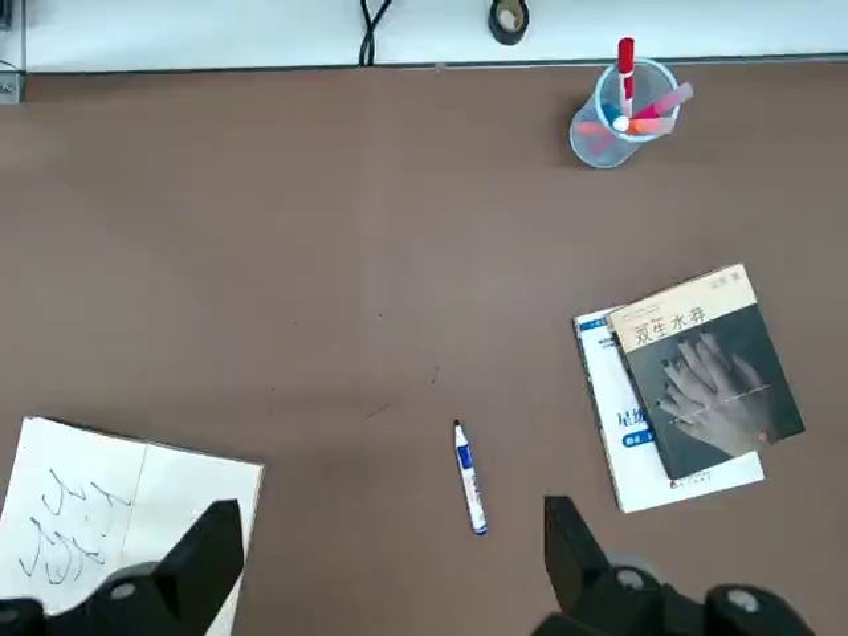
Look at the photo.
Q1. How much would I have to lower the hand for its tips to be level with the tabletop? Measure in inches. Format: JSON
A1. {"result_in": 18.0}

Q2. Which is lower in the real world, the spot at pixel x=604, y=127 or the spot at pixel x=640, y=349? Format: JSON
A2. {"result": "spot at pixel x=640, y=349"}

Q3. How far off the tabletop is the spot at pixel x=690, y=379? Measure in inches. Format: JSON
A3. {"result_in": 1.1}

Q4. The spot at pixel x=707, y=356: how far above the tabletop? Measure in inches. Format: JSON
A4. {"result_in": 1.1}

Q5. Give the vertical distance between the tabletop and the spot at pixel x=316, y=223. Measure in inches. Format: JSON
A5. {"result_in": 0.0}

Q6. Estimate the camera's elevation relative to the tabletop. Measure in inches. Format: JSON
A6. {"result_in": 24.2}

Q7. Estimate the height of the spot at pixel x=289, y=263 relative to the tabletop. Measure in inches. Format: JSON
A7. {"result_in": 0.0}

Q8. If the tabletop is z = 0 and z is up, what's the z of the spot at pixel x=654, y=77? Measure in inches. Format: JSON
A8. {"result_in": 3.6}

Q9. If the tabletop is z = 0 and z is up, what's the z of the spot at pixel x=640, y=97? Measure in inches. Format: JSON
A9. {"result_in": 2.7}

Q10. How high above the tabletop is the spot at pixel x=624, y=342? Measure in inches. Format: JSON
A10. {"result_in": 1.0}

